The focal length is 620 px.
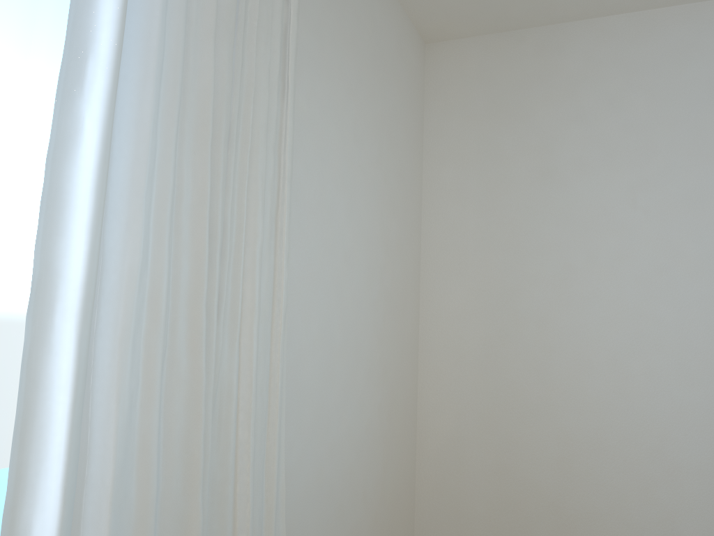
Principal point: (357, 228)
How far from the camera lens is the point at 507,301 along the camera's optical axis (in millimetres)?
2758

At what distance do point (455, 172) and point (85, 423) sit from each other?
2.24 meters

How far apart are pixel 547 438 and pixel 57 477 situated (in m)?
2.15

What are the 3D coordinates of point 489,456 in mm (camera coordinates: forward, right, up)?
(2668, 574, -981)

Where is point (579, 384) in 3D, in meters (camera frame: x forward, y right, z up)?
(2.58, 0.93, -0.65)

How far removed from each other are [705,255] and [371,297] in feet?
4.47

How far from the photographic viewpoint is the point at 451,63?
3.07 meters

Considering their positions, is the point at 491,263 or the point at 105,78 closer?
the point at 105,78

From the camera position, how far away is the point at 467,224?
2.89 meters

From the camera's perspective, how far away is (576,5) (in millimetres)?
2734

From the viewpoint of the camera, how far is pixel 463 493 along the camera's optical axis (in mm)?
2684

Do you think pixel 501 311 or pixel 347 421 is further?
pixel 501 311

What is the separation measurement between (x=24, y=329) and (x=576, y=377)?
218 centimetres

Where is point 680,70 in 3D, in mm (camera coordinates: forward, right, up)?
(2649, 1390, 678)

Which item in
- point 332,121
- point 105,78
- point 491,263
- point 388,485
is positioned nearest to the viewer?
point 105,78

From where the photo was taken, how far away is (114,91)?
106 cm

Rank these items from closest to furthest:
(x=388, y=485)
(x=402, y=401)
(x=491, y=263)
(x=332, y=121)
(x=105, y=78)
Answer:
(x=105, y=78) → (x=332, y=121) → (x=388, y=485) → (x=402, y=401) → (x=491, y=263)

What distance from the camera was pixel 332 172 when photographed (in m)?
2.05

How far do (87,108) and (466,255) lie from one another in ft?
6.86

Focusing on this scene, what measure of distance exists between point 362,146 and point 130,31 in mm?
1248

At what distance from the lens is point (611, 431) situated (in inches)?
98.6

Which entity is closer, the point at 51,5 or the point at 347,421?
the point at 51,5

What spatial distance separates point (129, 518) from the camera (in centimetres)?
102
